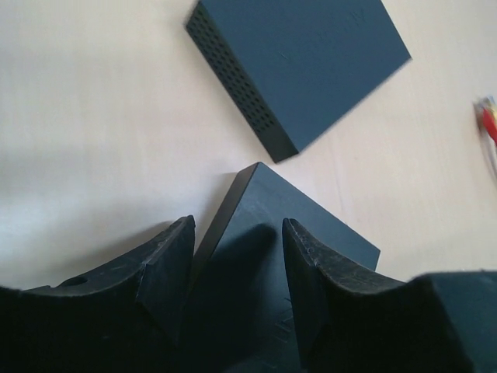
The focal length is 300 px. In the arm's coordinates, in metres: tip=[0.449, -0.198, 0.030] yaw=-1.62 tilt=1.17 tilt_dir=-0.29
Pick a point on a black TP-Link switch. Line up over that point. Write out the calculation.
Black TP-Link switch: at (296, 62)
Spot straight below the gripper: (238, 223)
Offset right in the picture ≈ 0.033 m
Offset up in the picture ≈ 0.096 m
Picture right, in the arm's axes = (cos(yaw), sin(yaw)) = (cos(-1.62), sin(-1.62)) = (-0.049, -0.999)
Picture up, in the arm's axes = (-sin(yaw), cos(yaw)) = (0.999, -0.049)
Move = offset right × picture right + offset up × picture up = 0.033 × (-0.049, -0.999) + 0.096 × (0.999, -0.049) = (0.094, -0.038) m
Goal = tip + move = (0.449, -0.198) + (0.094, -0.038) = (0.543, -0.236) m
Distance to move = √(0.094² + (-0.038)²) = 0.101 m
Already lined up (within 0.02 m)? 0.101 ≥ 0.02, so no
